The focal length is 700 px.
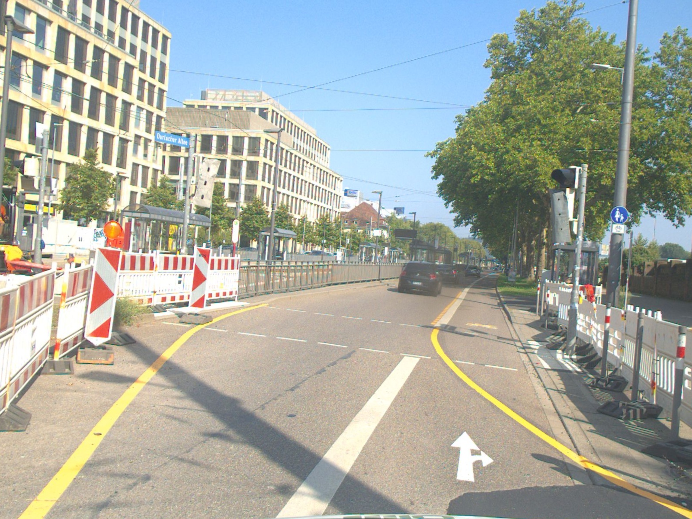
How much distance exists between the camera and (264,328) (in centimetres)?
1132

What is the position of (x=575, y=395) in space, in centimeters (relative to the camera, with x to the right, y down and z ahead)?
(262, 148, 794)

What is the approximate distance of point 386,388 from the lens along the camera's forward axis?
292 inches

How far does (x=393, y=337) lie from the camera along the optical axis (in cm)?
1186

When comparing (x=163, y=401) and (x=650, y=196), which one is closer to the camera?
(x=163, y=401)

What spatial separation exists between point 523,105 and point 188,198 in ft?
98.9

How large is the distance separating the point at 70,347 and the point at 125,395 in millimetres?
2061

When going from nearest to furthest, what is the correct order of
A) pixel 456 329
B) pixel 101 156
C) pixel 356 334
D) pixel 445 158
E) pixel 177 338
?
pixel 177 338 < pixel 356 334 < pixel 456 329 < pixel 445 158 < pixel 101 156

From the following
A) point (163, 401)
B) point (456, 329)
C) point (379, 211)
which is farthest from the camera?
point (379, 211)

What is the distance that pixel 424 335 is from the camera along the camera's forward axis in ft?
41.3

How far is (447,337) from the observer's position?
12287 mm

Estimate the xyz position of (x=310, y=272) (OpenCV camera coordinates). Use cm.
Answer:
(-123, 42, 2413)

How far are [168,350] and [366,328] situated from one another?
500cm

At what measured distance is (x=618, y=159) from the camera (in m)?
39.9

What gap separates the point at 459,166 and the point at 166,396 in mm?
38441

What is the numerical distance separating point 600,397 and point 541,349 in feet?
14.3

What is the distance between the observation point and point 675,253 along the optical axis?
48.4 metres

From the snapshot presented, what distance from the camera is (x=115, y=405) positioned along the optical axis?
5.66m

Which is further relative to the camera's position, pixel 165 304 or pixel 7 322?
pixel 165 304

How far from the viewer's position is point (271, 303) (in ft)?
51.5

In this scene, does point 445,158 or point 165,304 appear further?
point 445,158

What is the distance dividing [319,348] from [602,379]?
3.85 metres

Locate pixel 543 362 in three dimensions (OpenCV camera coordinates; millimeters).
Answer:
(3029, 1505, 10673)
